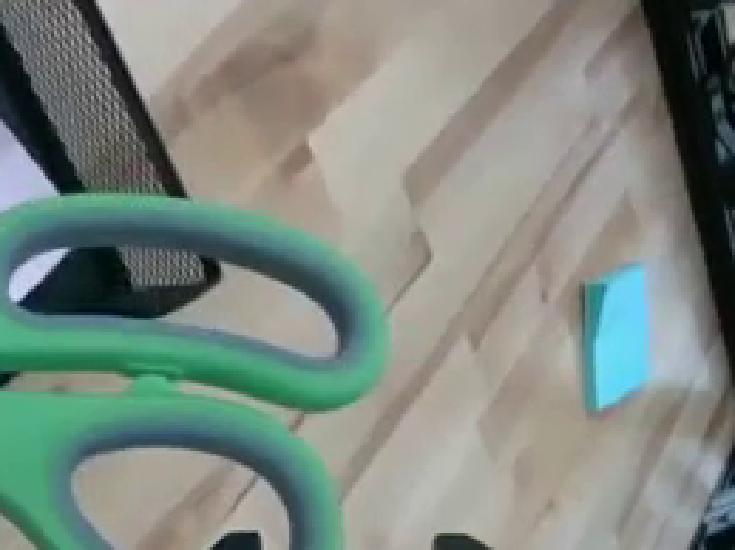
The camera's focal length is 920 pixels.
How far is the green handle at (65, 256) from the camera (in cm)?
12.3
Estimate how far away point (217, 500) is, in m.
0.34
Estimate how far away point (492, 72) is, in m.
0.44
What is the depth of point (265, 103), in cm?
33.8
